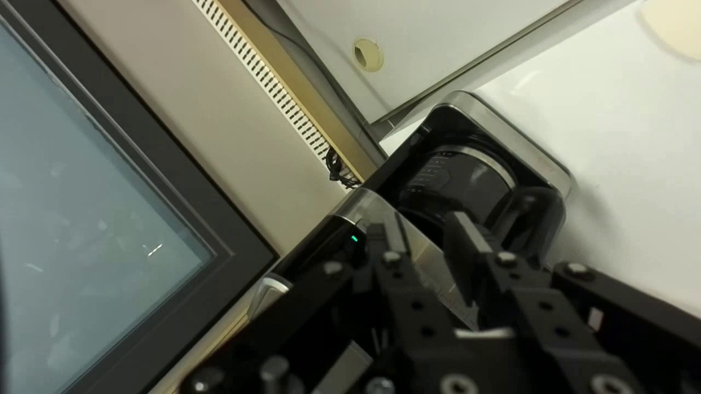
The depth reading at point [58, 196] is 62.6 centimetres.
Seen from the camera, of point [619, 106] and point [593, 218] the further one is point [593, 218].
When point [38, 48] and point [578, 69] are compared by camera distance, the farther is point [38, 48].
